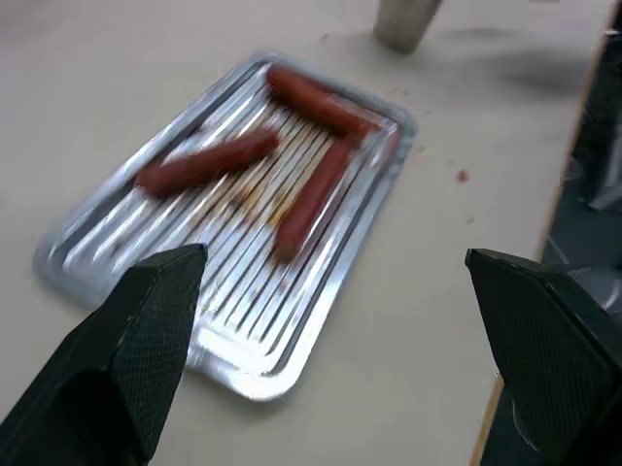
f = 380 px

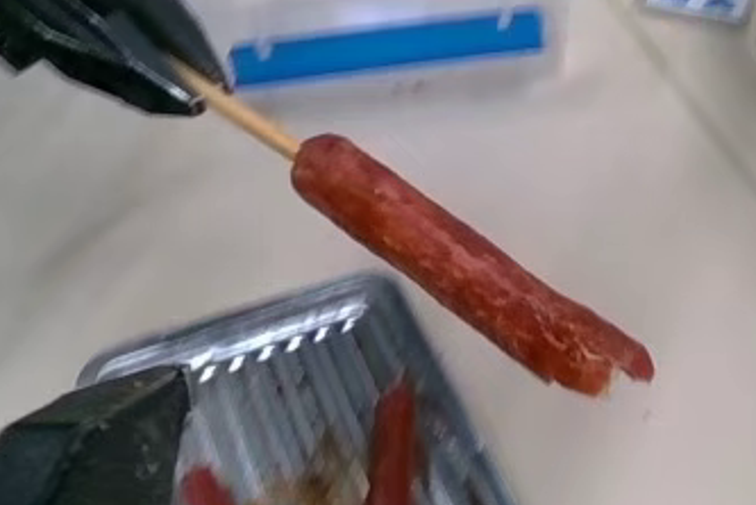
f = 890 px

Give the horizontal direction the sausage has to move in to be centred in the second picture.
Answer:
left
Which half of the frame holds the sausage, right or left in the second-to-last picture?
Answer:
left
